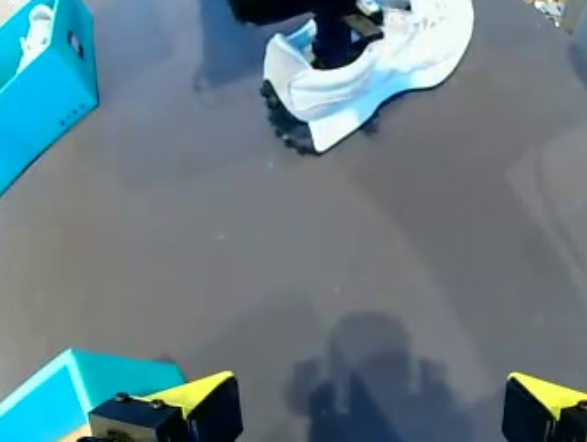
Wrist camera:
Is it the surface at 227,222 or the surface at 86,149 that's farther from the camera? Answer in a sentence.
Measured from the camera, the farther of the surface at 227,222 and the surface at 86,149 is the surface at 86,149.
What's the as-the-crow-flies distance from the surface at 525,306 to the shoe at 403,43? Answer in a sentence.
The 3D distance between the surface at 525,306 and the shoe at 403,43 comes to 27.4 cm.
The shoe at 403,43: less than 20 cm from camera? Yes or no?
No.
